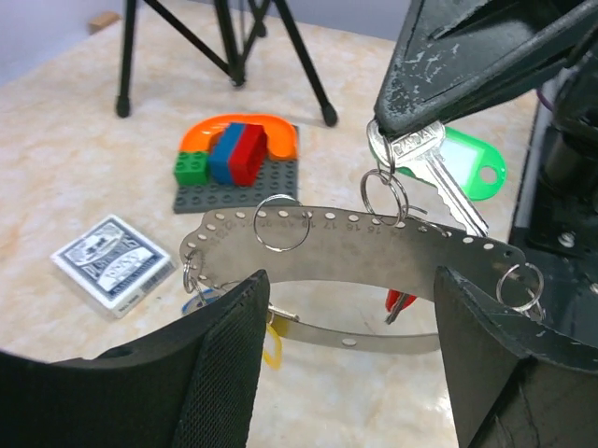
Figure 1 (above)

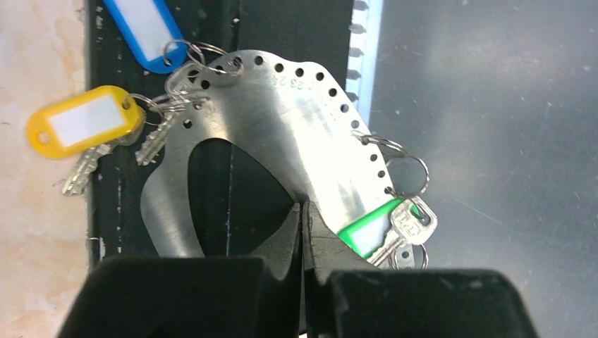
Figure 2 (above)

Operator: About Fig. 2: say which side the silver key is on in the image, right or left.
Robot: left
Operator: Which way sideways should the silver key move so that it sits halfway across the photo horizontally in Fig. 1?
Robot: left
